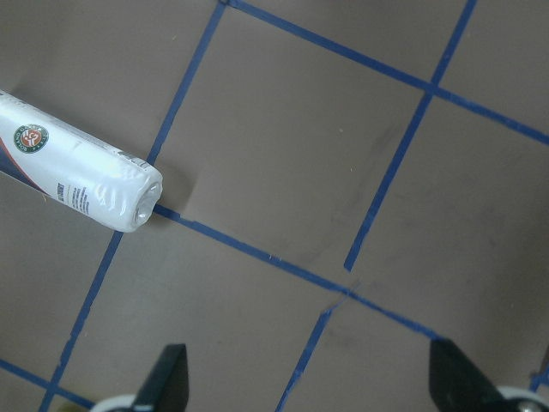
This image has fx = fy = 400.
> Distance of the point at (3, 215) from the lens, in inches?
17.5 inches
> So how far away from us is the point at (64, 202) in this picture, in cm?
37.8 centimeters
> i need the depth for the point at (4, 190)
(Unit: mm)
443 millimeters
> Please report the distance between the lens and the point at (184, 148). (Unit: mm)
434 millimeters
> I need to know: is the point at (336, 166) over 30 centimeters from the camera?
yes
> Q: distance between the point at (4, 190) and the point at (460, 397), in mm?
488 millimeters
